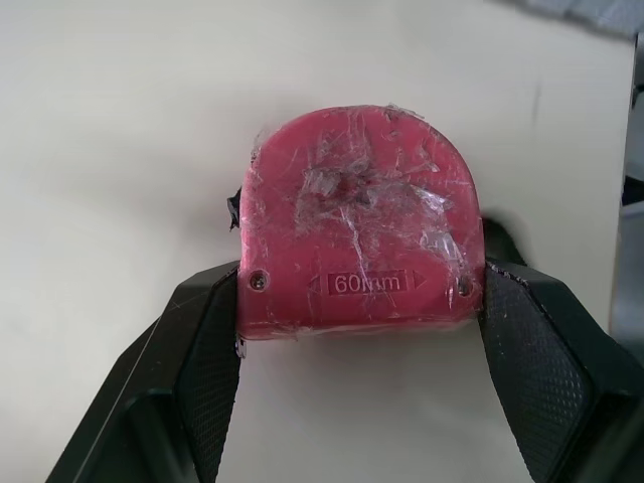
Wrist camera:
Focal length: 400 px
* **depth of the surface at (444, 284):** 3.4 inches
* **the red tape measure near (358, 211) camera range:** 3.5 inches
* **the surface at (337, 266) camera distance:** 3.4 inches
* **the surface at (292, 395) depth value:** 3.4 inches
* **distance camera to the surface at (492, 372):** 3.3 inches
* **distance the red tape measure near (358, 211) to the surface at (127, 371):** 2.2 inches
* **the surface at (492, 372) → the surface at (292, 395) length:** 1.7 inches
